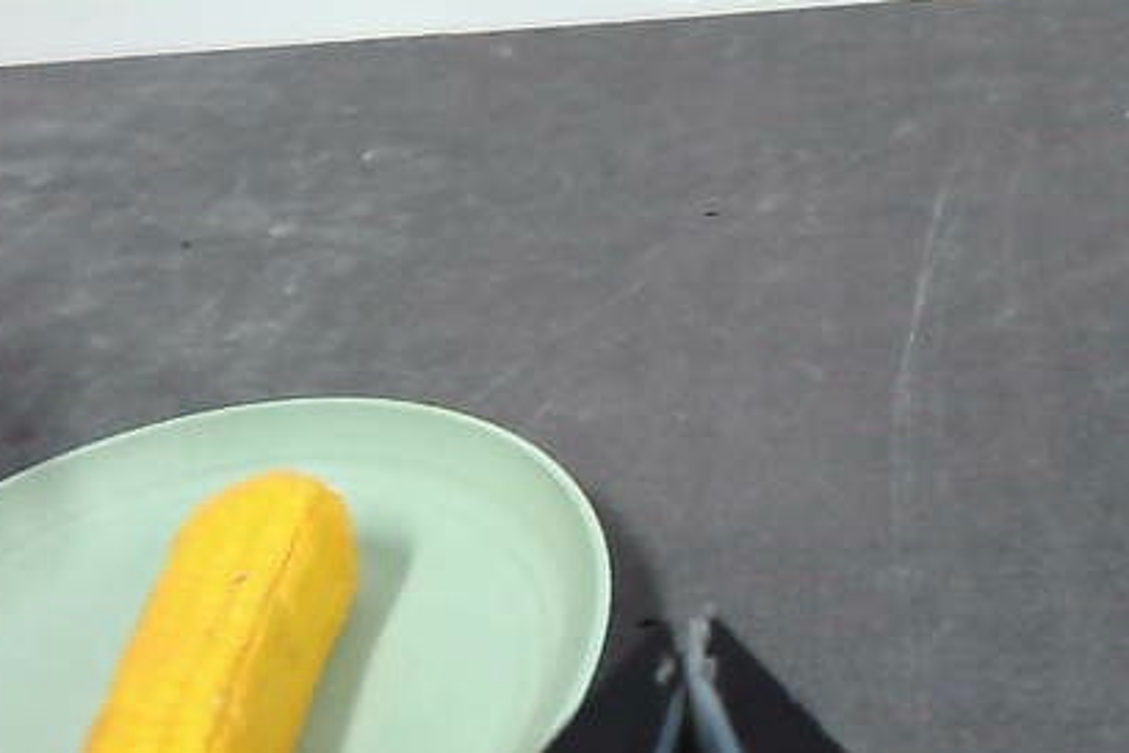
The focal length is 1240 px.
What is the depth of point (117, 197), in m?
0.593
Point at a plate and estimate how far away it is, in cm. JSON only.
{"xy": [474, 582], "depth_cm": 32.5}
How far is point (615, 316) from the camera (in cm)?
45.1
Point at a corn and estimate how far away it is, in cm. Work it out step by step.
Position in the image: (211, 679)
Opposite edges: (116, 668), (298, 735)
Size in pixels = √((298 − 116)² + (735 − 668)²) = 194 px
Real size ≈ 4.0 cm
Depth = focal length × real size / size in pixels = 1240 × 4.0 / 194 = 25.6 cm
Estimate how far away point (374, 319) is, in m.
0.467
